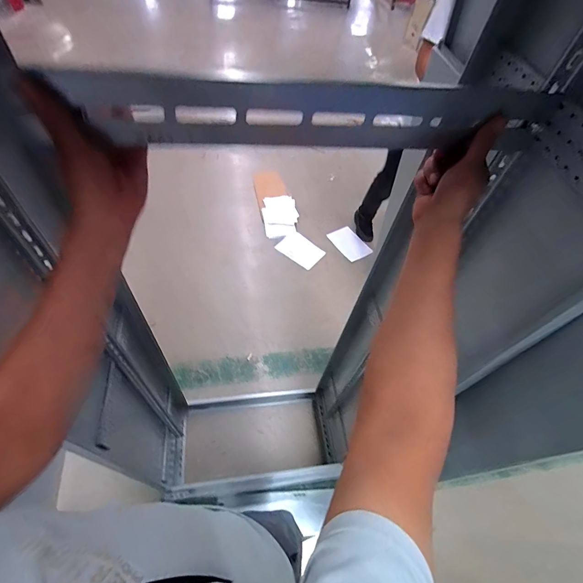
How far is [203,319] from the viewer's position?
198.2 cm

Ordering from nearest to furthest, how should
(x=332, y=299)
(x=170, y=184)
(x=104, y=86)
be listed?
1. (x=104, y=86)
2. (x=332, y=299)
3. (x=170, y=184)

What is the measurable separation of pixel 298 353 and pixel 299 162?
1.537 m

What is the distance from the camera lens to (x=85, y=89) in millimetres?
301

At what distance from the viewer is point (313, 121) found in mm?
357

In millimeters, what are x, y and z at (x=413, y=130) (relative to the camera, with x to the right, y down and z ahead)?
(143, -188, 383)

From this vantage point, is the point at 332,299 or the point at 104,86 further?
the point at 332,299

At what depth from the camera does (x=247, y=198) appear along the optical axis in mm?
2419

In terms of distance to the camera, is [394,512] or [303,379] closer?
[394,512]

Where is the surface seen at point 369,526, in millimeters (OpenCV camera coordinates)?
(55, 166, 231)

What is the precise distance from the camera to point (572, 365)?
17.53 inches

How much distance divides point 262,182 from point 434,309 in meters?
2.323

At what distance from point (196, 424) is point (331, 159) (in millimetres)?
2032

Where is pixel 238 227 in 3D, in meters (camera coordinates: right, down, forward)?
(-0.362, -0.434, 2.229)

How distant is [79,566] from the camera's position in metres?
0.236

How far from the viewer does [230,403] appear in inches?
61.33

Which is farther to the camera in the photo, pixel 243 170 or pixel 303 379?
pixel 243 170

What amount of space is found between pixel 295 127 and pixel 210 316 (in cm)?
174.1

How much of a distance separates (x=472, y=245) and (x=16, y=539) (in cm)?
66.2

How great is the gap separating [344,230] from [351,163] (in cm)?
55.3

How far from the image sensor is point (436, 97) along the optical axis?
36.1cm

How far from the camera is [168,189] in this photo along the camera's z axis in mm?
2212

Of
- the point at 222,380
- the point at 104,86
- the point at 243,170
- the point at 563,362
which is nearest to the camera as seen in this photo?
the point at 104,86
